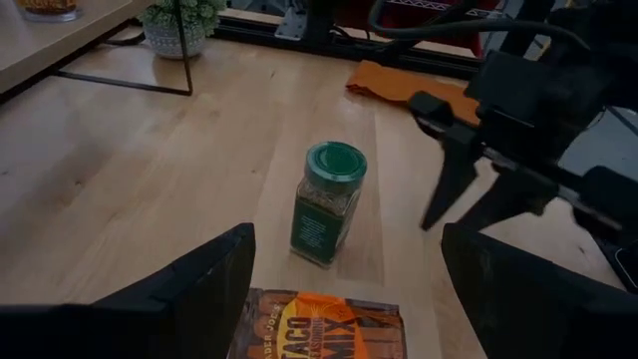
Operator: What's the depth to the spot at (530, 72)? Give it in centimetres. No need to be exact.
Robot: 19 centimetres
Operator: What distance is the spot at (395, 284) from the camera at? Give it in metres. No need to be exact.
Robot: 0.29 metres
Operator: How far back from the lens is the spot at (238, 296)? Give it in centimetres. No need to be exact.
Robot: 9 centimetres
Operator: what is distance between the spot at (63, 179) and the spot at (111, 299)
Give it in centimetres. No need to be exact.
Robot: 35 centimetres
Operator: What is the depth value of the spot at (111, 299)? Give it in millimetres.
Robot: 60 millimetres
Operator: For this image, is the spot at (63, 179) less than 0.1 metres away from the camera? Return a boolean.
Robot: false
